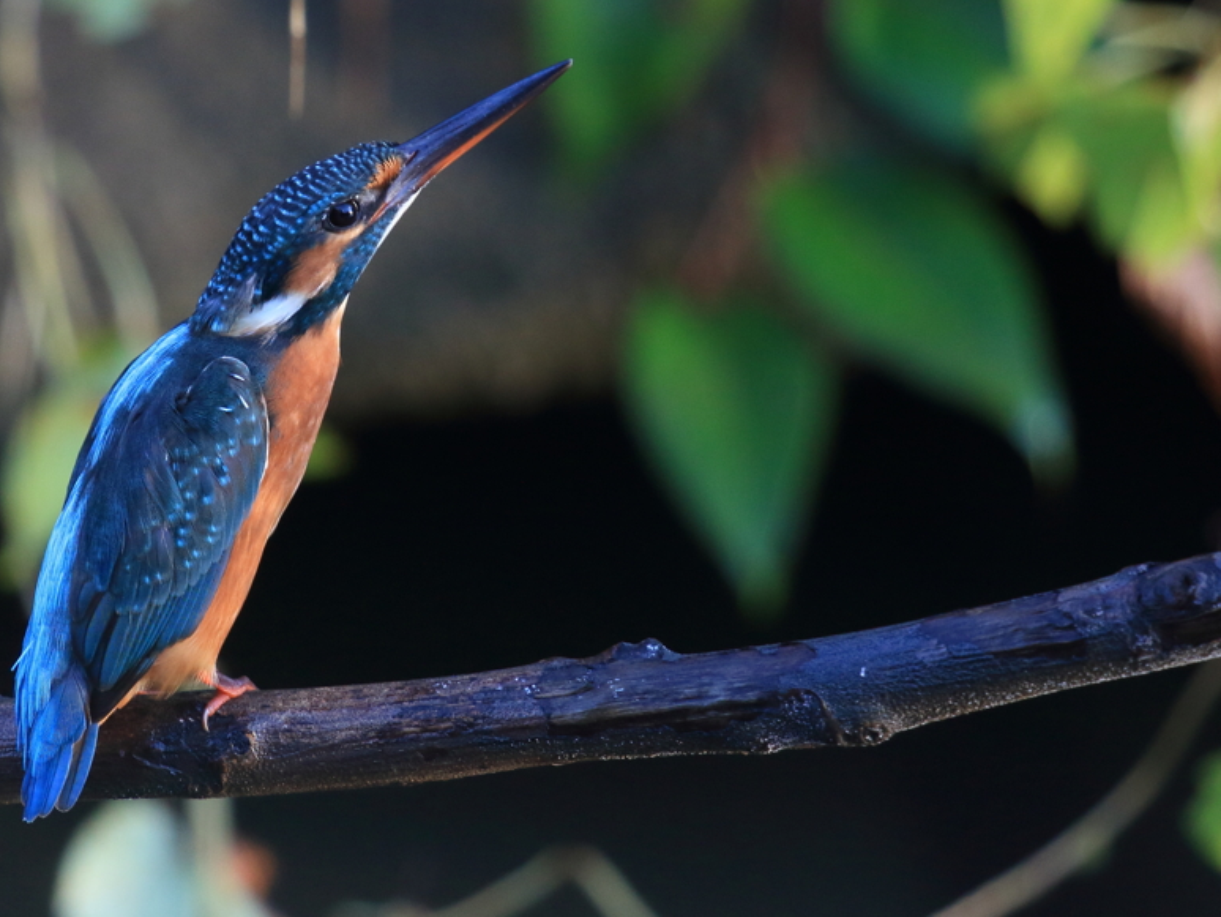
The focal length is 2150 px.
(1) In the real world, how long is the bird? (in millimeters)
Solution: 154
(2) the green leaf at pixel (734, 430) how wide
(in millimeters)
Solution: 51
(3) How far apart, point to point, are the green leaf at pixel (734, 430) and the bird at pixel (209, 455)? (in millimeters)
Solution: 234
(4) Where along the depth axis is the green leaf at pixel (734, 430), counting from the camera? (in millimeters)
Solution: 562
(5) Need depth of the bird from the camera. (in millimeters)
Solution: 360
